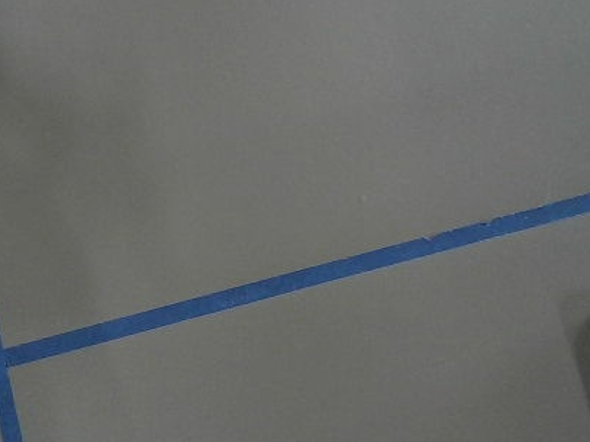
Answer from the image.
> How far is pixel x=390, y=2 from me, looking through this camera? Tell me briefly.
The z-distance from the camera to pixel x=390, y=2 is 37.3 cm.
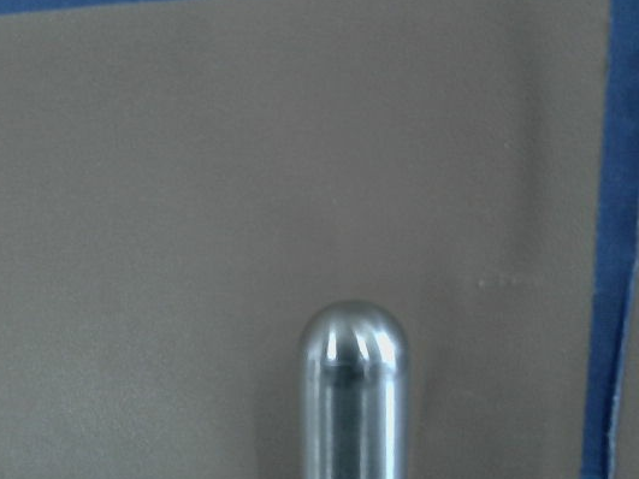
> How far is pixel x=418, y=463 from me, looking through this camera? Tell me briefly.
The z-distance from the camera to pixel x=418, y=463 is 16.5 cm.
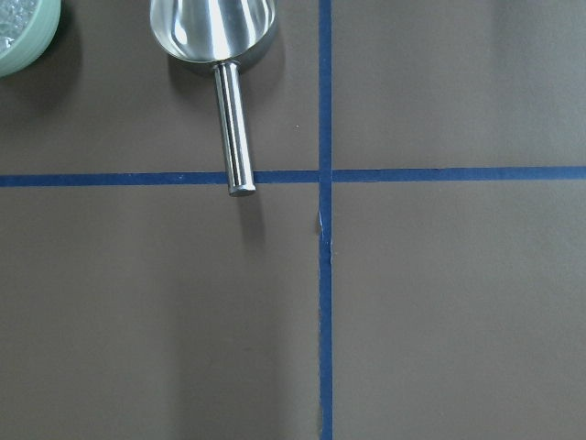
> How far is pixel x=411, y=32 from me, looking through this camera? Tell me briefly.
The z-distance from the camera to pixel x=411, y=32 is 33.9 cm.
